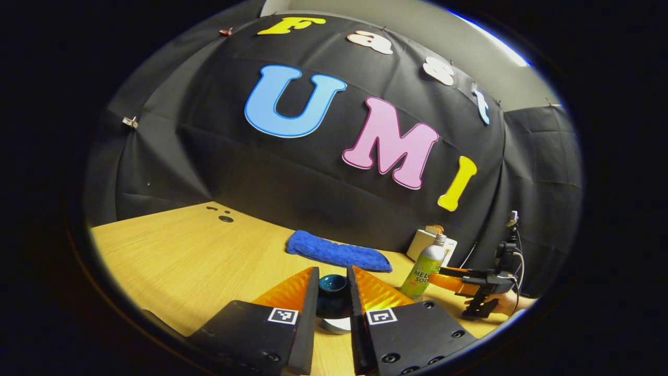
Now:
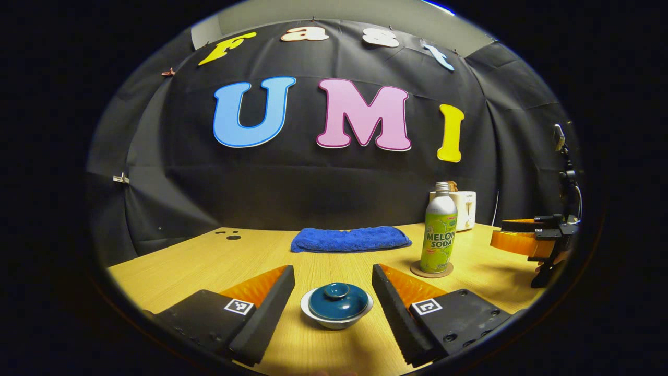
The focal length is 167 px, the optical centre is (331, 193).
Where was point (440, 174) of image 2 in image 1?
[433, 216]
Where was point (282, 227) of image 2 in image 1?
[273, 220]
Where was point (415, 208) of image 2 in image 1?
[399, 239]
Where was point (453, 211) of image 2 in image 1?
[441, 258]
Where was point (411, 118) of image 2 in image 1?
[431, 161]
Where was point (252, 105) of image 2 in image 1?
[294, 95]
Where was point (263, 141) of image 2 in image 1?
[292, 136]
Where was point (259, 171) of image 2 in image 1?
[275, 162]
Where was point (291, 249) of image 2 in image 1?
[286, 250]
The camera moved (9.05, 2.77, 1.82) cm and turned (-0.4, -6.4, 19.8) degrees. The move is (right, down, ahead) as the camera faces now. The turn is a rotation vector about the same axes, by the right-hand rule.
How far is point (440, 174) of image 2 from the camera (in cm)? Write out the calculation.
In image 1: (433, 216)
Lens distortion: too large to triangulate
Depth ~ 55.4 cm
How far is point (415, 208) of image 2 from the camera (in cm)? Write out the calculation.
In image 1: (399, 239)
Lens distortion: too large to triangulate
Depth ~ 58.8 cm
